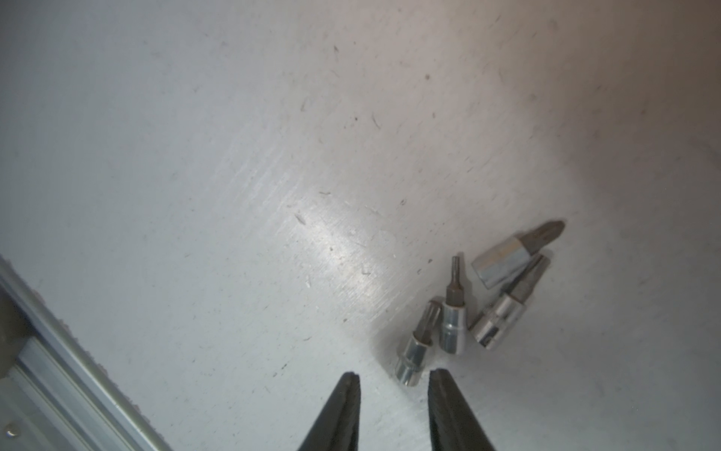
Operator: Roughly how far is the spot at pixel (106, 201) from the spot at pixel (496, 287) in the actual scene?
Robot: Approx. 18.0 cm
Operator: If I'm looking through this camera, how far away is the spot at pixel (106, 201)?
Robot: Approx. 12.7 cm
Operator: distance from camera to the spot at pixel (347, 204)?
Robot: Approx. 10.1 cm
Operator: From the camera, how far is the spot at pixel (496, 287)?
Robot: Approx. 9.2 cm
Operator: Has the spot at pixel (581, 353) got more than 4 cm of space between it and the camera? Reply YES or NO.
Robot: YES
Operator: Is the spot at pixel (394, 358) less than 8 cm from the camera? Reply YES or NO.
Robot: NO
